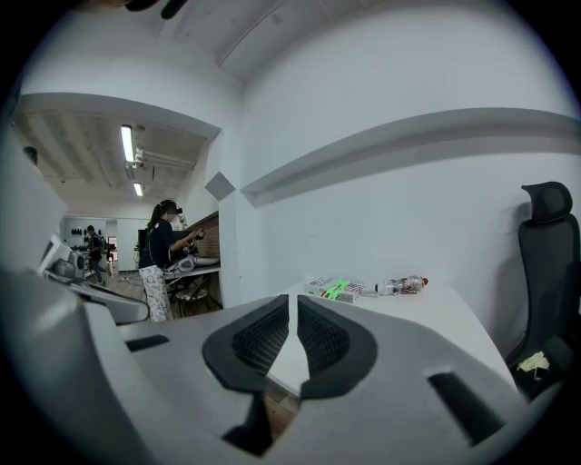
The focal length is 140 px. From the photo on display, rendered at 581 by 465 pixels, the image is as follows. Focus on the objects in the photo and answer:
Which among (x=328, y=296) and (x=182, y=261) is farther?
(x=182, y=261)

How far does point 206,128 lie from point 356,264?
5.628 ft

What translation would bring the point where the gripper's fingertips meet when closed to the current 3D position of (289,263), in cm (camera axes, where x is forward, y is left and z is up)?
(86.0, 0.9, -19.4)

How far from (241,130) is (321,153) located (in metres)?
1.029

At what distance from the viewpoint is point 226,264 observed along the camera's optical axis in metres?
1.203

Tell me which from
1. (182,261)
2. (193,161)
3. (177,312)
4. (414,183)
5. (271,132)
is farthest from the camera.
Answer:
(193,161)

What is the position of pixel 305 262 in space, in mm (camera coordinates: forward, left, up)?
(880, -93, -213)

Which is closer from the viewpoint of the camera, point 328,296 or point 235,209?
point 328,296

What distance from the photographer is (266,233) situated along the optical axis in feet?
3.710

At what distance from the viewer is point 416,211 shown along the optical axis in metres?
0.494

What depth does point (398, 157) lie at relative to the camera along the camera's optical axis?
53.1 cm

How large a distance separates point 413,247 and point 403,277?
14.8 cm

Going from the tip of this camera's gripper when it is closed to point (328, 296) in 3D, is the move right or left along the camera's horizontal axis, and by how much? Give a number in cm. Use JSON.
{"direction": "right", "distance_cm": 17.2}

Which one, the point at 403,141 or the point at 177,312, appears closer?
the point at 403,141

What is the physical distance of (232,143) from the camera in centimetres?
110.0

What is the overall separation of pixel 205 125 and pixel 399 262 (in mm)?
1832

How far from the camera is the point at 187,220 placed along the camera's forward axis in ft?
8.902

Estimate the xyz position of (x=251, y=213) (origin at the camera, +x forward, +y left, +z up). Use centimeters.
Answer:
(120.5, 35.6, 14.2)

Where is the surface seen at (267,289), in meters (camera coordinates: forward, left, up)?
(1.122, 0.208, -0.518)

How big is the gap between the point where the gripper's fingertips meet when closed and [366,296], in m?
0.585

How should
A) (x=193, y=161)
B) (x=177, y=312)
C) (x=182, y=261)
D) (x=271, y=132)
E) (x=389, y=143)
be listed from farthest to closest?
(x=193, y=161), (x=177, y=312), (x=182, y=261), (x=271, y=132), (x=389, y=143)

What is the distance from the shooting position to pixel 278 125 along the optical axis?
0.831m

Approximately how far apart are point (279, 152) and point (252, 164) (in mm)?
291

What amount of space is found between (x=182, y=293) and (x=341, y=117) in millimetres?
2269

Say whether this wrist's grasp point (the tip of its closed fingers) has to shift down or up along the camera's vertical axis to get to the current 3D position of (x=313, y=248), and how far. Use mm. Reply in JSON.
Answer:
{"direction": "down", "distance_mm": 65}

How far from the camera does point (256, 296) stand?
3.693 ft

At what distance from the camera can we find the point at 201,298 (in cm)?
140.6
